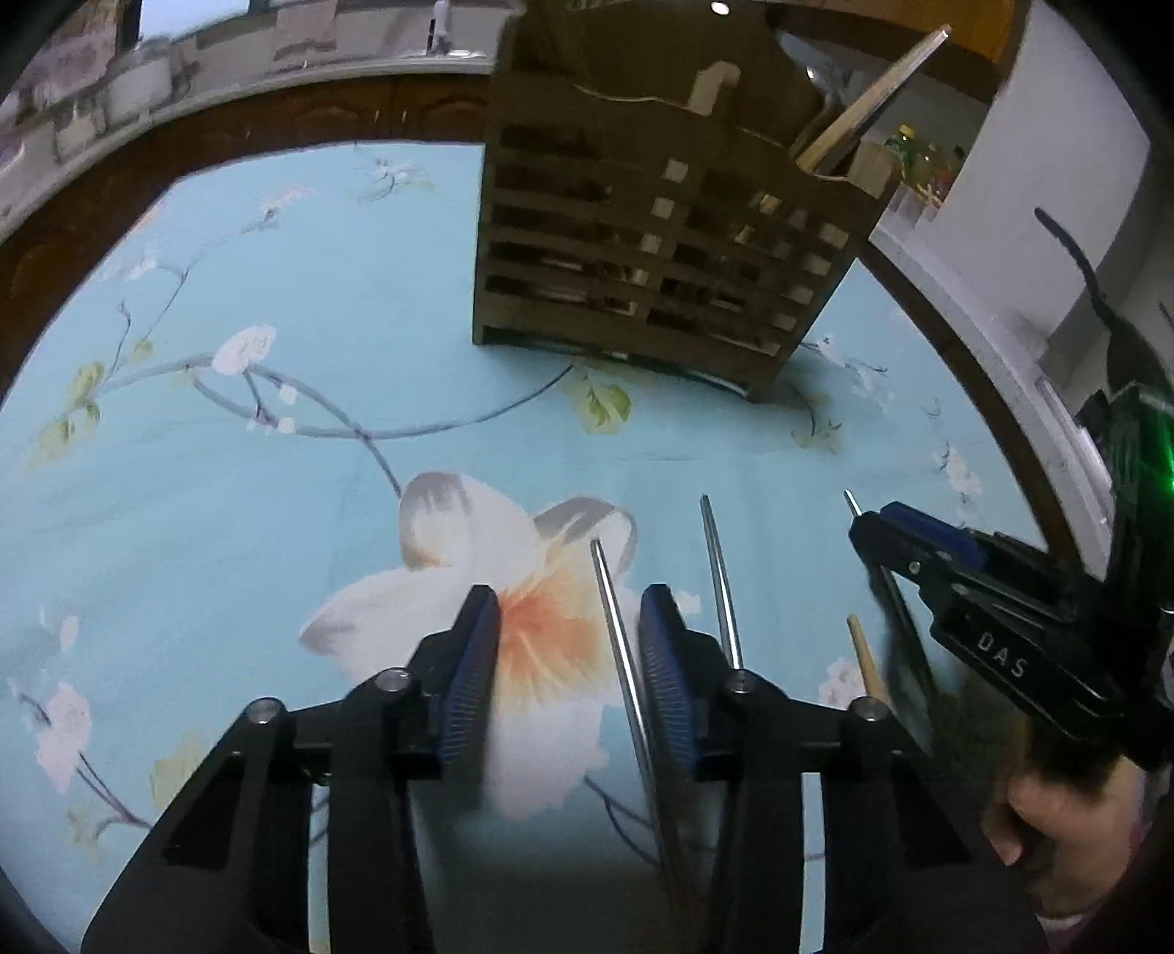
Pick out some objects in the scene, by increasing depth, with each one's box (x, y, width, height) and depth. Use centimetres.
- wooden chopstick: [847, 614, 42, 90]; 13.1 cm
- brown utensil holder: [473, 70, 425, 329]; 14.2 cm

